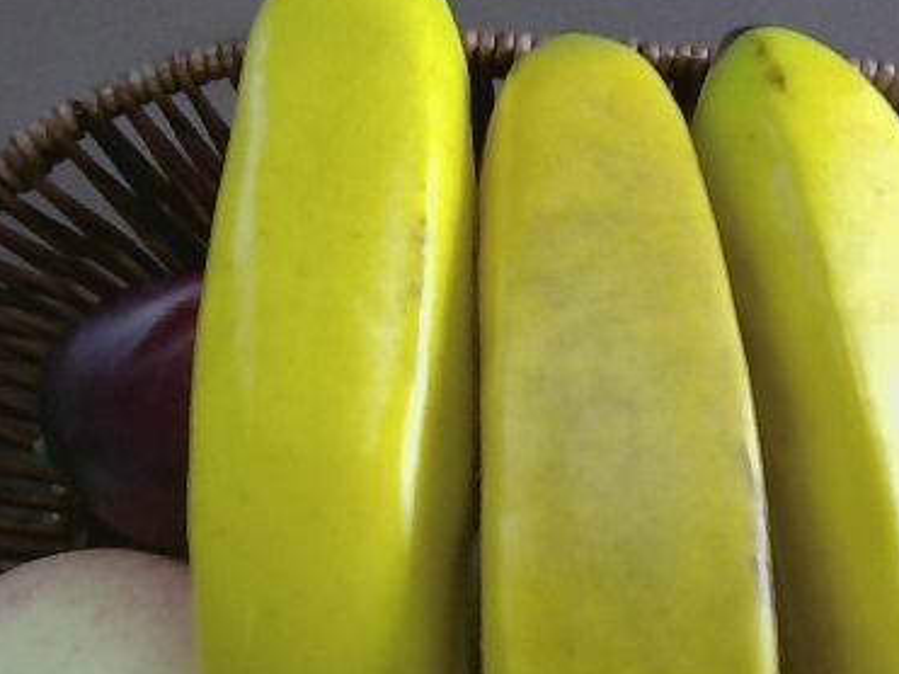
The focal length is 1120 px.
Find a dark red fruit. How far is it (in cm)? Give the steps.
Position in the image: (119, 369)
Edge pixels: (110, 526), (123, 293)
Span in pixels = √((123 - 110)² + (526 - 293)²) = 233 px
True span ≈ 4.3 cm
Distance = focal length × true span / span in pixels = 1120 × 4.3 / 233 = 20.7 cm
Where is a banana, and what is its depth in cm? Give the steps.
Position in the image: (631, 665)
Edge pixels: (483, 489), (759, 480)
Span in pixels = √((759 - 483)² + (489 - 480)²) = 276 px
True span ≈ 3.1 cm
Distance = focal length × true span / span in pixels = 1120 × 3.1 / 276 = 12.6 cm
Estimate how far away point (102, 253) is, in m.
0.23
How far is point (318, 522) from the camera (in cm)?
13.9
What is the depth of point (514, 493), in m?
0.12
